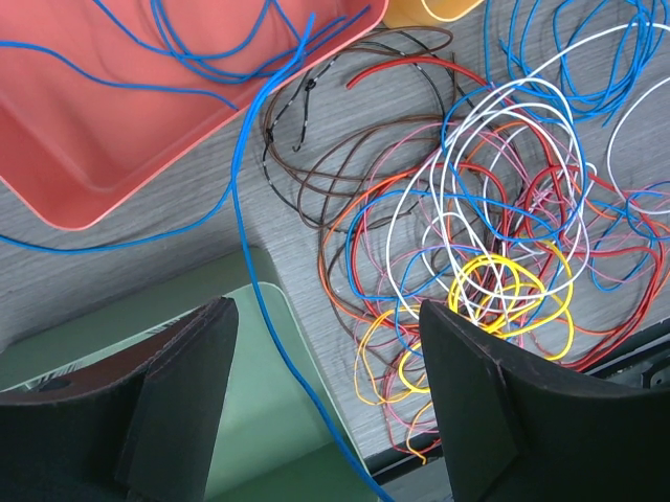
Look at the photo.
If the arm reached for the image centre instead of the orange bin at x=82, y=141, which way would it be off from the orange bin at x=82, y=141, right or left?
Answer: right
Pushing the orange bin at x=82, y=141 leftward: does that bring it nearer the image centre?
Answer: no
